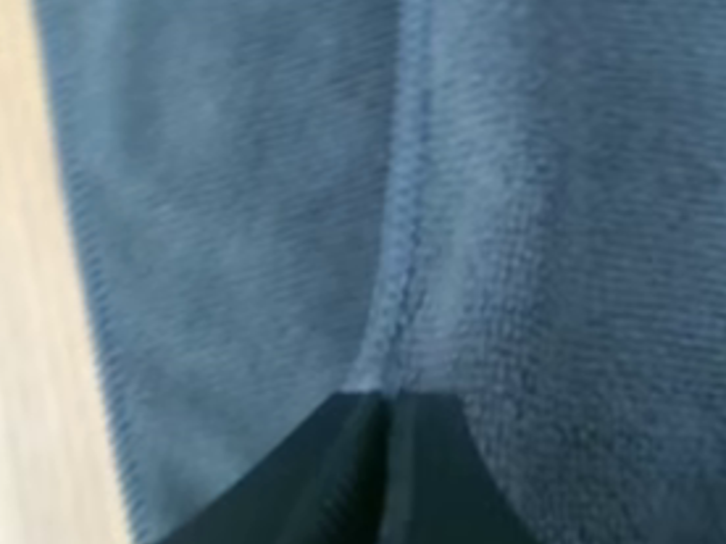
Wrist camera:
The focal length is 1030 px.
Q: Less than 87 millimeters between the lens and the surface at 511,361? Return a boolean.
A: false
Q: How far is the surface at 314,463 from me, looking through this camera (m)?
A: 0.101 meters
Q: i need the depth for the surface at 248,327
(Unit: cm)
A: 21.8 centimeters
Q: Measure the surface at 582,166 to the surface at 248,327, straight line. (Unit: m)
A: 0.077 meters
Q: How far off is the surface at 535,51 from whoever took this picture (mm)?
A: 191 millimeters
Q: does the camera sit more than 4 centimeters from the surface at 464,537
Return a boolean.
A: true
